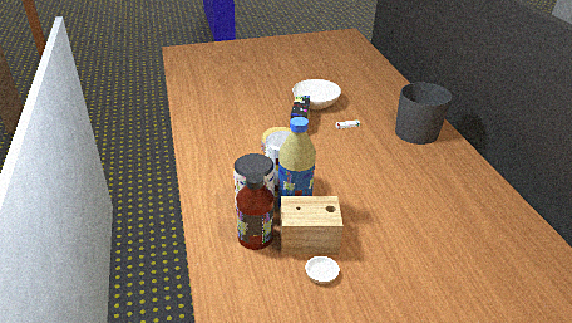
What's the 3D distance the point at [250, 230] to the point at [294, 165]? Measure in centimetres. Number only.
13.6
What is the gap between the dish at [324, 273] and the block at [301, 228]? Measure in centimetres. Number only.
1.7
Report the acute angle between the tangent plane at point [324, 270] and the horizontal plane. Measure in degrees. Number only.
2
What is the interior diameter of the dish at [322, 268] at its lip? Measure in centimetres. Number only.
5.0
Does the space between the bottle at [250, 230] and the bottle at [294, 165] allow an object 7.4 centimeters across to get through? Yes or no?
No
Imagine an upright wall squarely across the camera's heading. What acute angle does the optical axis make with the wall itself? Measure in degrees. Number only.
55
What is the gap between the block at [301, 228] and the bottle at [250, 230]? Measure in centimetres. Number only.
1.4
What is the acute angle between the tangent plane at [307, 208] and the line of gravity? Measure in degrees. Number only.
90
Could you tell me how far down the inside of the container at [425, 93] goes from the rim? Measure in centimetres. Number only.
9.7
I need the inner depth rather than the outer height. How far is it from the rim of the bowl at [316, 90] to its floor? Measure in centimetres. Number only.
3.7
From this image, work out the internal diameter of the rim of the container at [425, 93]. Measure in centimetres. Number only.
10.4
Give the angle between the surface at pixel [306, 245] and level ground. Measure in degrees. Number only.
90
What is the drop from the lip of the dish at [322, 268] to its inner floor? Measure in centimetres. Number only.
1.0
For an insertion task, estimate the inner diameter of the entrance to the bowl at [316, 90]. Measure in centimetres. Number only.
11.9
